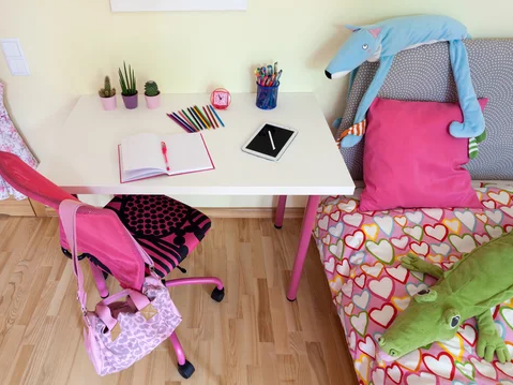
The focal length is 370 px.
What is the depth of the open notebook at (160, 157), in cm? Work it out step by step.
Edge pixels: (118, 160), (207, 147)
Physical span across the line of sight: about 29.1 cm
Span in pixels = sqrt((207 - 118)^2 + (160 - 147)^2) = 90 px
Distance = focal length * physical span / span in pixels = 370 * 29.1 / 90 = 119.6 cm
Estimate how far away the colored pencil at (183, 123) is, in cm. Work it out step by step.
Edge pixels: (171, 112), (194, 131)
Physical span across the line of sight: about 11.1 cm
Span in pixels = sqrt((194 - 171)^2 + (131 - 112)^2) = 30 px
Distance = focal length * physical span / span in pixels = 370 * 11.1 / 30 = 136.9 cm
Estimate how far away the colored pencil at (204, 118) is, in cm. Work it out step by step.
Edge pixels: (195, 105), (211, 127)
Physical span across the line of sight: about 10.3 cm
Span in pixels = sqrt((211 - 195)^2 + (127 - 105)^2) = 27 px
Distance = focal length * physical span / span in pixels = 370 * 10.3 / 27 = 141.1 cm
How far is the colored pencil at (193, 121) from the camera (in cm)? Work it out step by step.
Edge pixels: (186, 109), (202, 128)
Physical span across the line of sight: about 9.5 cm
Span in pixels = sqrt((202 - 186)^2 + (128 - 109)^2) = 25 px
Distance = focal length * physical span / span in pixels = 370 * 9.5 / 25 = 140.6 cm
